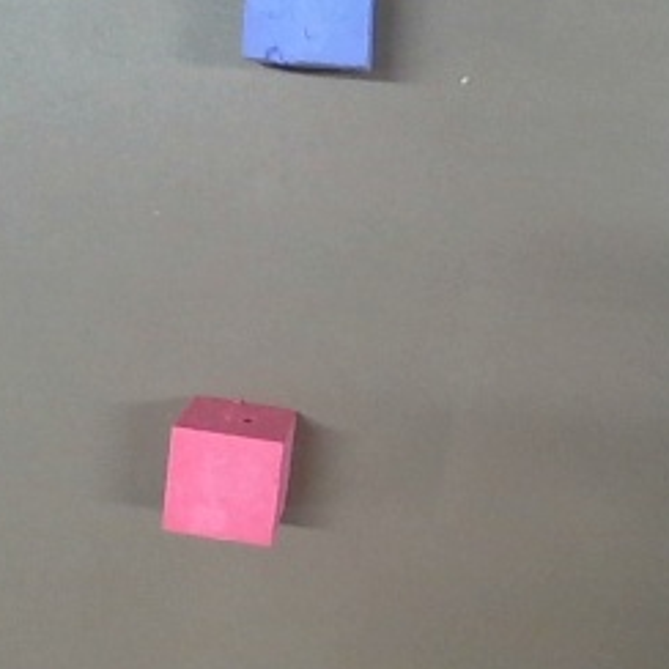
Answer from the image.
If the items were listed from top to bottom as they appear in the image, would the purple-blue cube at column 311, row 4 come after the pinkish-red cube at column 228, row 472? no
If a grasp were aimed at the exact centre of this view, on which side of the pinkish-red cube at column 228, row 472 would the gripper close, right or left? right
